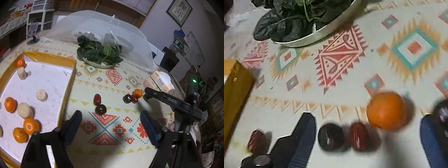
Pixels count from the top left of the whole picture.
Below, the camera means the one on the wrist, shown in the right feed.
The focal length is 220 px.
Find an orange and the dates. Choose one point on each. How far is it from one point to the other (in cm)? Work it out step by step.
Orange: pixel (387, 111), depth: about 15.8 cm
Dates: pixel (358, 138), depth: about 16.7 cm
Gap in the image plane: about 3.2 cm
Depth gap = 16.7 - 15.8 = 0.9 cm
Distance = sqrt(gap in the image plane^2 + depth gap^2) = sqrt(3.2^2 + 0.9^2) = 3.3 cm
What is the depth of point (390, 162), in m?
0.161
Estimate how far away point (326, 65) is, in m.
0.261
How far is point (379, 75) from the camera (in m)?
0.221
